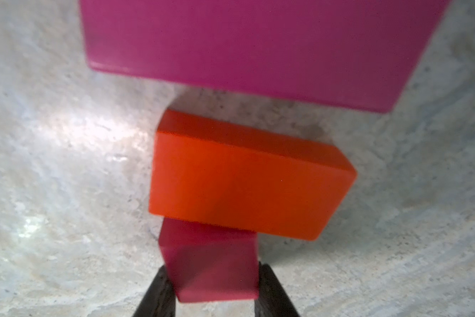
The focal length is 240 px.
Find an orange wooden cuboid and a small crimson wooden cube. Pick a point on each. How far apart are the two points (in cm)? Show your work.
Orange wooden cuboid: pixel (244, 185), depth: about 6.5 cm
Small crimson wooden cube: pixel (207, 262), depth: about 7.9 cm
Difference across the image: about 2.7 cm
Depth difference = 7.9 - 6.5 = 1.4 cm
Total distance = sqrt(difference across the image^2 + depth difference^2) = sqrt(2.7^2 + 1.4^2) = 3.0 cm
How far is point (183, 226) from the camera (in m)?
0.077
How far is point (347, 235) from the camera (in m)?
0.093
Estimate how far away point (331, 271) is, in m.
0.104
